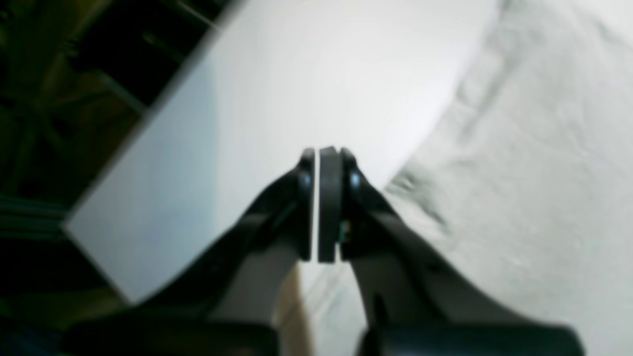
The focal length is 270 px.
Along the camera's viewing axis, the spot at pixel (134, 230) is 21.7cm out.
The camera's distance to the spot at pixel (274, 106) comes out to 21.6cm.
The distance from the spot at pixel (134, 230) to the spot at pixel (179, 144) is 7.9cm.
Along the camera's viewing axis, the spot at pixel (355, 54) is 21.3cm out.
Looking through the camera, the spot at pixel (154, 156) is about 22.8cm away.
Seen from the camera, the spot at pixel (199, 250) lies at a depth of 20.1cm.
The distance between the lens and the spot at pixel (287, 64) is 22.3cm.
